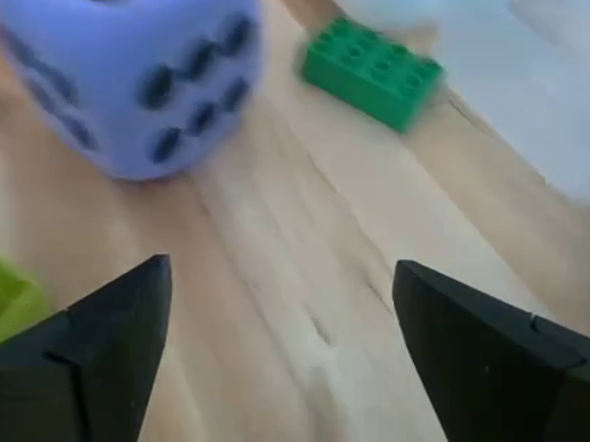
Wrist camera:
<question>If the camera fired its flash, would the purple die at [129, 29] catch more of that light than the green brick at [364, 68]?</question>
<answer>yes</answer>
<question>Which side border of the image, right or left, has less space between it and the purple die at [129, 29]?</question>
<answer>left</answer>
<question>Which side of the green brick at [364, 68], right or left as the camera sees it, would you poke so that it slides closer to the purple die at [129, 29]?</question>
<answer>right</answer>
<question>With fake shallow focus locked on the nearest part of the scene, which of the green brick at [364, 68] or the purple die at [129, 29] would look crisper?</question>
<answer>the purple die</answer>
